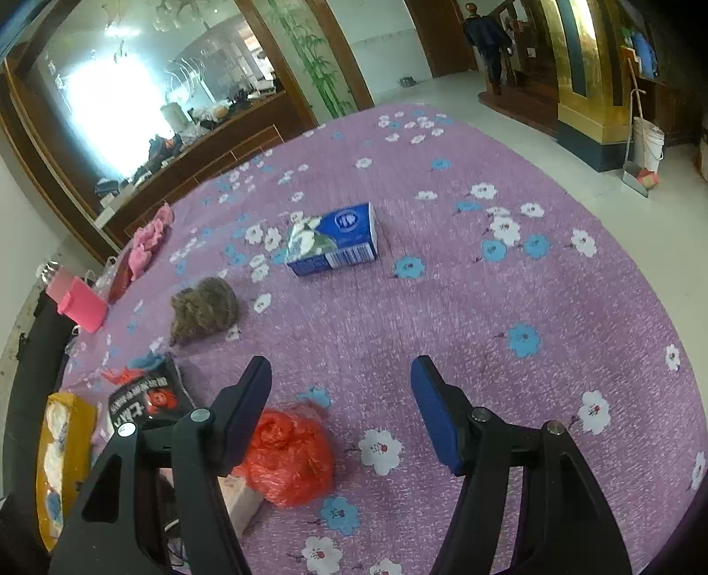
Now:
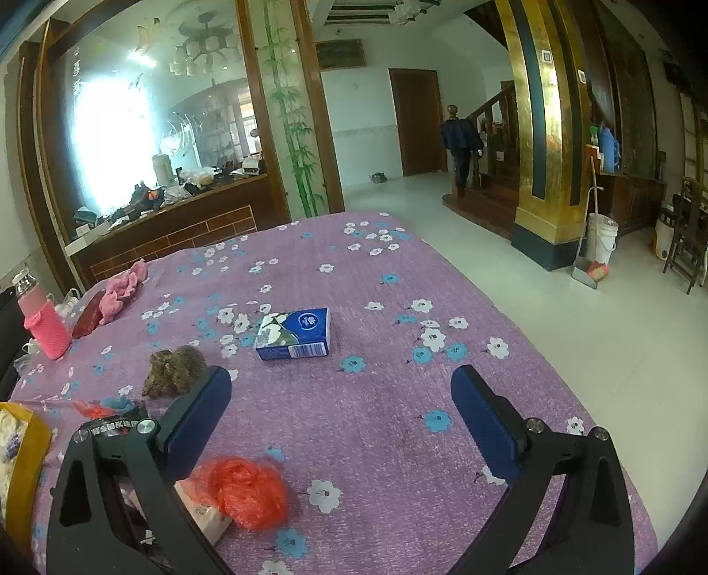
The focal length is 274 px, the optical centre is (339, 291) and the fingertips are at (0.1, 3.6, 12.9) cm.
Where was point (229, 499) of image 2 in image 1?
[256, 471]
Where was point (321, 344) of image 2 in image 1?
[365, 246]
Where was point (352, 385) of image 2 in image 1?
[409, 296]
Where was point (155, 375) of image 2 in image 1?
[178, 319]
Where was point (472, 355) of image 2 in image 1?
[556, 251]
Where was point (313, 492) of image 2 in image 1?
[367, 446]
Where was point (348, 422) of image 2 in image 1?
[408, 346]
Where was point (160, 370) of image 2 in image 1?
[182, 313]
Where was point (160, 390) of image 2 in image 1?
[187, 335]
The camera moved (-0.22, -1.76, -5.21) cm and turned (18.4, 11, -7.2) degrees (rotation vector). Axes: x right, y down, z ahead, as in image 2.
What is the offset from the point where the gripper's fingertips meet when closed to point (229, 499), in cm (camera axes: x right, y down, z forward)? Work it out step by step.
Match in image 1: (256, 471)
Lens distortion: too large to triangulate
Depth by eye ≈ 11.6 cm
Right of the camera ≈ -6.5 cm
Down from the camera ≈ 12.2 cm
From the fingertips = (right, down, depth) − fingertips = (-6.5, 12.2, 11.6) − (0.1, 3.6, 12.9) = (-6.6, 8.6, -1.3) cm
If I closed now, would that point be between the fingertips? no
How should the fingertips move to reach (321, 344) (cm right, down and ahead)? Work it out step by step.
Match in image 1: (365, 246)
Lens distortion: small
Corrected for the turn = (365, 246) rotated by (-18.4, -11, 7.2) degrees = (312, 335)
Disparity in x = 312 − 321 = -9 px, too small to triangulate
Depth by eye ≈ 24.6 cm
Right of the camera = (x − centre x) × depth ÷ focal length = (321 − 339) × 24.6 ÷ 274 = -1.6 cm
Down from the camera = (y − centre y) × depth ÷ focal length = (344 − 291) × 24.6 ÷ 274 = 4.8 cm
From the fingertips = (right, down, depth) − fingertips = (-1.6, 4.8, 24.6) − (0.1, 3.6, 12.9) = (-1.7, 1.2, 11.7) cm
If I closed now, would that point be between the fingertips? no
